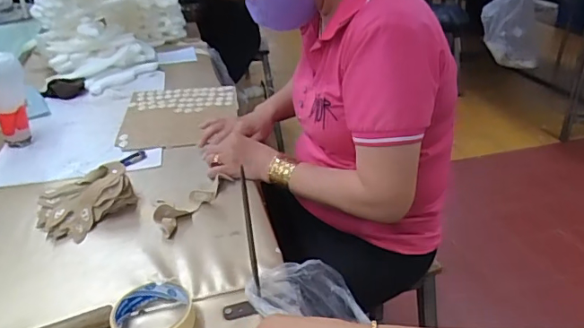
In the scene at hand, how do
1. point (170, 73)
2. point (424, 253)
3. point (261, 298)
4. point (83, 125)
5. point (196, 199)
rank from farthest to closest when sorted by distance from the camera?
point (170, 73), point (83, 125), point (424, 253), point (196, 199), point (261, 298)

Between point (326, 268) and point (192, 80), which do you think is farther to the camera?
point (192, 80)

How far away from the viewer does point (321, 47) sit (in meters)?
0.76

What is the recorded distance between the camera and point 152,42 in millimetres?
1551

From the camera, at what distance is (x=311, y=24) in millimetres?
842

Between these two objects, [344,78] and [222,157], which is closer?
[344,78]

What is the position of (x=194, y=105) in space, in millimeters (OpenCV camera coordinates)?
(-219, -132, 1122)

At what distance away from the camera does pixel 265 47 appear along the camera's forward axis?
213.6 cm

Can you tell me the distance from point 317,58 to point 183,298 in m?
0.41

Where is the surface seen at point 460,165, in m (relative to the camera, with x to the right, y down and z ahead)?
(0.745, 0.006, 2.218)

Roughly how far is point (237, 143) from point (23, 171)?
0.39m

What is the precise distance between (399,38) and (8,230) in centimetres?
60.8

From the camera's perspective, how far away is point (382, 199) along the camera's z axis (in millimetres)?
692

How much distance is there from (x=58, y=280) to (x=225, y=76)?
97.7 centimetres

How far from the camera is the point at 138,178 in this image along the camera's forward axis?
0.83 metres

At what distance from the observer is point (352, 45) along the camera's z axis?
728 mm

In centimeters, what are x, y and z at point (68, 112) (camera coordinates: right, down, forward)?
(-49.9, -11.5, 112.1)

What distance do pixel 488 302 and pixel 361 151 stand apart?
115.8 cm

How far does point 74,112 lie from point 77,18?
11.60 inches

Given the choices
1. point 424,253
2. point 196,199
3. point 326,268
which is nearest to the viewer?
point 326,268

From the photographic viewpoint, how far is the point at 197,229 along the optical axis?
0.70m

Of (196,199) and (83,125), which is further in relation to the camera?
(83,125)

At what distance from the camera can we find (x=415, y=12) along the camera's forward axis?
0.69 metres
